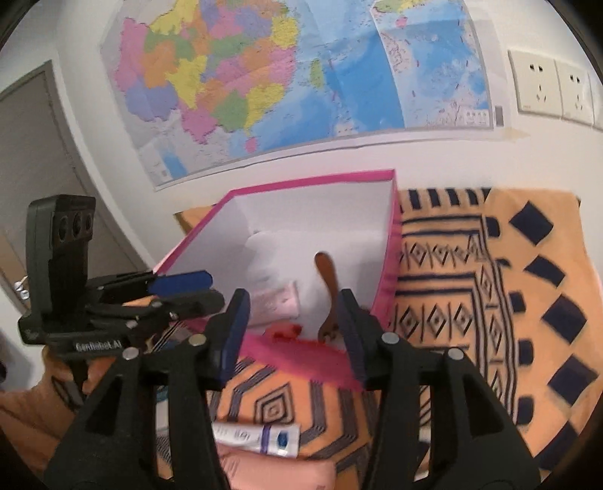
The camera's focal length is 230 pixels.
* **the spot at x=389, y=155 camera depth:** 0.303m.
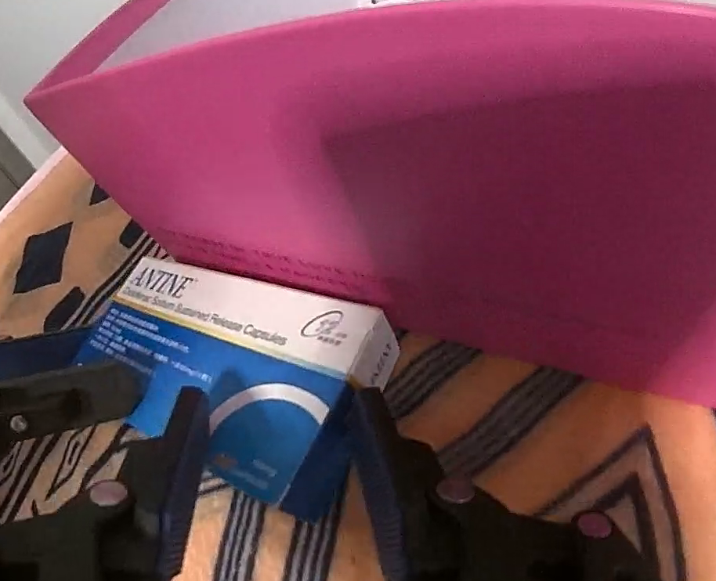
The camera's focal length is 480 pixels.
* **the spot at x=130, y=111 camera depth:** 0.108m.
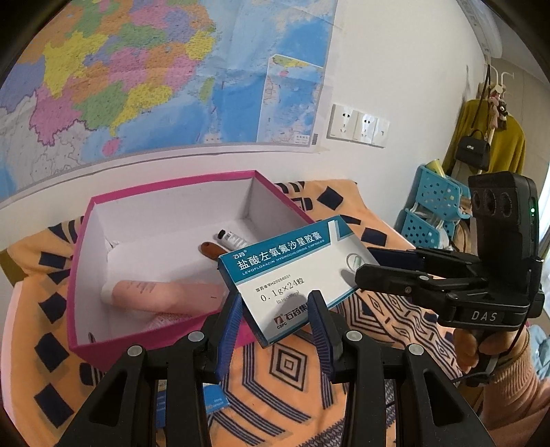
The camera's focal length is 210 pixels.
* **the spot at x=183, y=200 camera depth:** 0.325m.
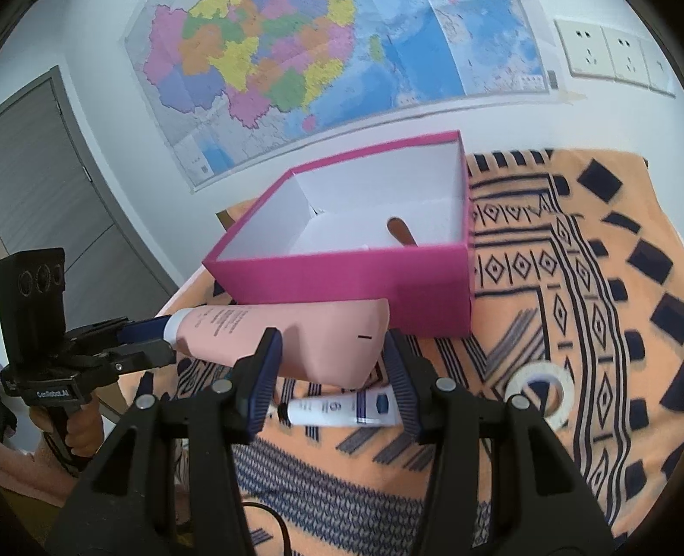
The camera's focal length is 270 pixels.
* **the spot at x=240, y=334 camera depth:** 0.140m.
